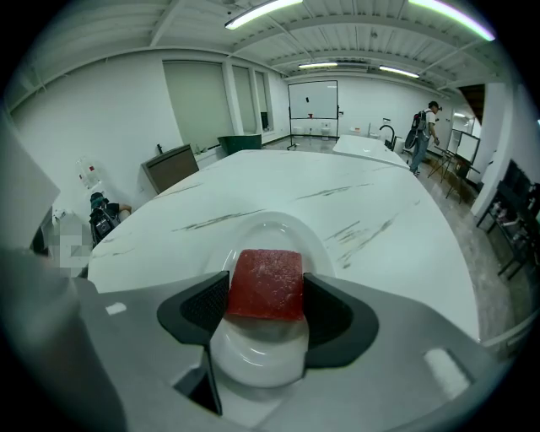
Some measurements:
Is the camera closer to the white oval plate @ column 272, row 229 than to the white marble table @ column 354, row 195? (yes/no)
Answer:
yes
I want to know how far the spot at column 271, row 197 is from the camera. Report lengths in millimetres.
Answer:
Around 247 millimetres.
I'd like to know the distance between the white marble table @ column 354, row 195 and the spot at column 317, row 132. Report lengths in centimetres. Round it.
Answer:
Looks like 550 centimetres.
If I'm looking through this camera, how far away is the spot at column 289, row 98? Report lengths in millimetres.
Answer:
2637 millimetres.
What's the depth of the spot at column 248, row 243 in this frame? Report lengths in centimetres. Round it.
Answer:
16 centimetres, roughly.
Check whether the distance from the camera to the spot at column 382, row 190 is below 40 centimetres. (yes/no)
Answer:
yes
